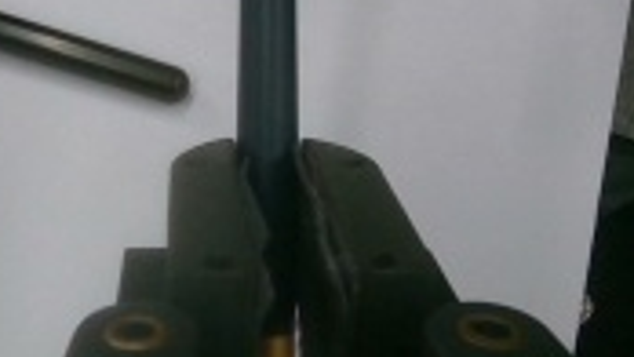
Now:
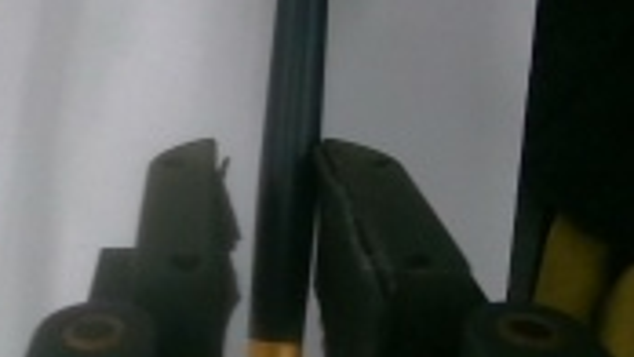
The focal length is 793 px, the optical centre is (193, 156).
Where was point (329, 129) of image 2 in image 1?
hidden
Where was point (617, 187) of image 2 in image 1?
out of view
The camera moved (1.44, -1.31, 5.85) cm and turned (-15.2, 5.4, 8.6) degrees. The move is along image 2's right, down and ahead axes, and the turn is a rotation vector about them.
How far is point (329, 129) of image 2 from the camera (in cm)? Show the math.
Match in image 1: hidden, so can't triangulate
Estimated depth ~ 17.7 cm
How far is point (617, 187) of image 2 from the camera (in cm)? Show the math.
Match in image 1: out of view, so can't triangulate
Estimated depth ~ 25.4 cm
